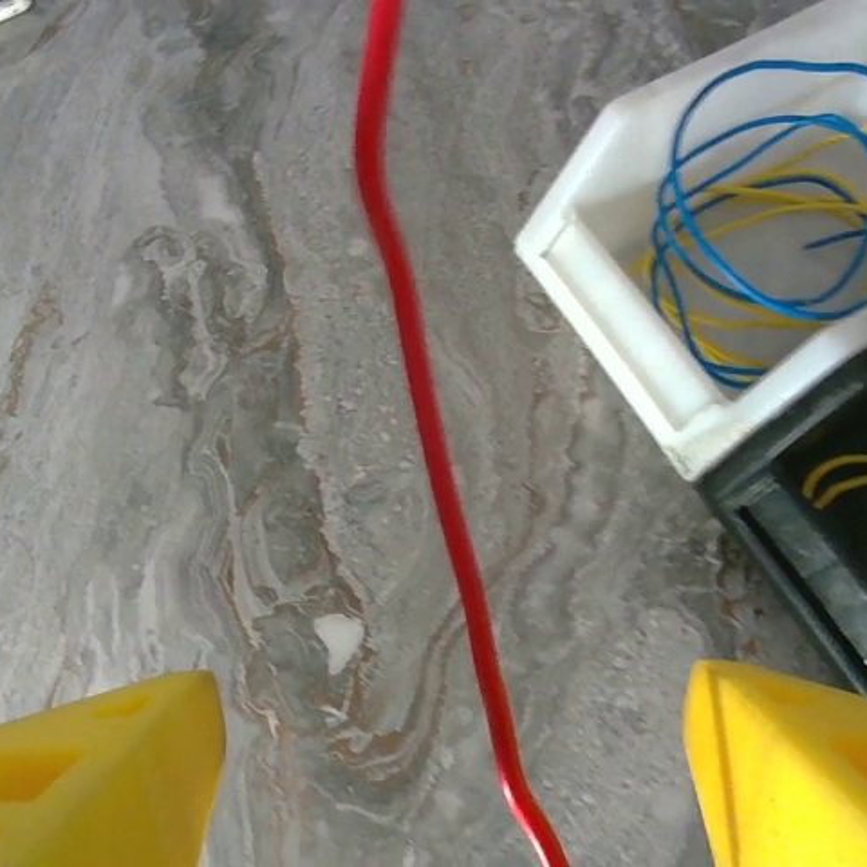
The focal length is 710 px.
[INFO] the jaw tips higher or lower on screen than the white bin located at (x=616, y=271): lower
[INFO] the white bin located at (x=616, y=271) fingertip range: 20 centimetres
